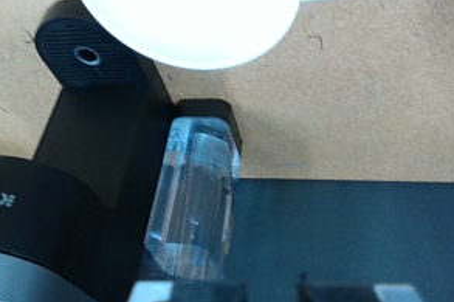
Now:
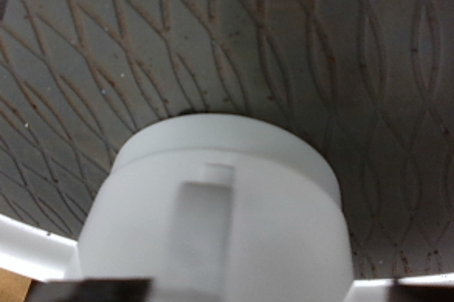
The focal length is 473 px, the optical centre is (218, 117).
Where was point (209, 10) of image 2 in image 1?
out of view
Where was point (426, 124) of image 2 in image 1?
out of view
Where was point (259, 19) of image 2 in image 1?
out of view
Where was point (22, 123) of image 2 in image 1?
out of view
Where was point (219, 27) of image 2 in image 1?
out of view
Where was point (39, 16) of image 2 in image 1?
out of view
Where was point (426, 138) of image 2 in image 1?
out of view
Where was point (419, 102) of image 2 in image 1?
out of view
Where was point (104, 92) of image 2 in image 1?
out of view
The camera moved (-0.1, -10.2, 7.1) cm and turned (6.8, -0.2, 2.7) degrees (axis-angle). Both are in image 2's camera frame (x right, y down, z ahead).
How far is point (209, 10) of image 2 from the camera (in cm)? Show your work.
Match in image 1: out of view, so can't triangulate
Depth by eye ≈ 9.2 cm
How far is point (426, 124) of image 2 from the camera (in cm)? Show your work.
Match in image 1: out of view, so can't triangulate
Depth by eye ≈ 10.7 cm
